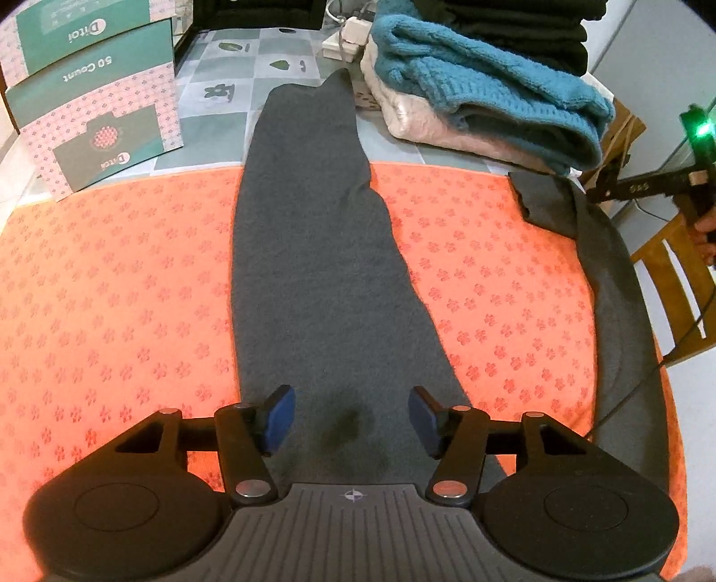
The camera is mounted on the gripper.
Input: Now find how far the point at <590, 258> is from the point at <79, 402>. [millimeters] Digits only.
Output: 518
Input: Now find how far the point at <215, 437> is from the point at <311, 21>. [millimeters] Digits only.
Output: 771
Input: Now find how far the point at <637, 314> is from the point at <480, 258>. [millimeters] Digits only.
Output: 231
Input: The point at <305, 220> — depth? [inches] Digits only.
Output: 9.8
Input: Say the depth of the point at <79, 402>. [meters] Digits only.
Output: 0.169
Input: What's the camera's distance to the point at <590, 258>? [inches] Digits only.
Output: 12.8
